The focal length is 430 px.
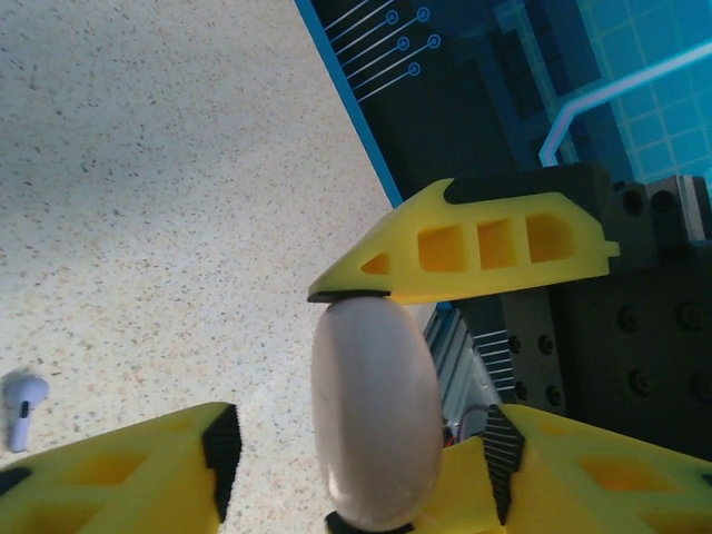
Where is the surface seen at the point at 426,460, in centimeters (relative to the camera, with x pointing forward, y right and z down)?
(8.4, 1.4, 3.8)

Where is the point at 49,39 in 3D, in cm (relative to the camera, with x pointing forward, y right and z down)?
(27.1, -19.4, -14.4)

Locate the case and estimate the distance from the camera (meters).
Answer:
(373, 413), 0.085 meters

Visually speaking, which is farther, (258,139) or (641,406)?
(258,139)

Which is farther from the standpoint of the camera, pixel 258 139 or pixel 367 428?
pixel 258 139

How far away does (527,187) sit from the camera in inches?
3.84

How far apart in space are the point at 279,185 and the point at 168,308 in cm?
18.1

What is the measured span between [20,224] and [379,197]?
0.43m

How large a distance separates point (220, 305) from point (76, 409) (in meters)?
0.12

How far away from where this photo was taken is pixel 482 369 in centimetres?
73.6

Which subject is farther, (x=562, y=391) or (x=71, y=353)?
(x=71, y=353)

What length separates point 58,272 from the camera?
238 mm

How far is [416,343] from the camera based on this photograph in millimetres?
92

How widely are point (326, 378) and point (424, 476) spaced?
27 mm

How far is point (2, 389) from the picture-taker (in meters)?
0.20

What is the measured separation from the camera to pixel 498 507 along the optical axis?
86 millimetres

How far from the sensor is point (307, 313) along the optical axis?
403mm

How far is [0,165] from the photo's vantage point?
23.0 cm
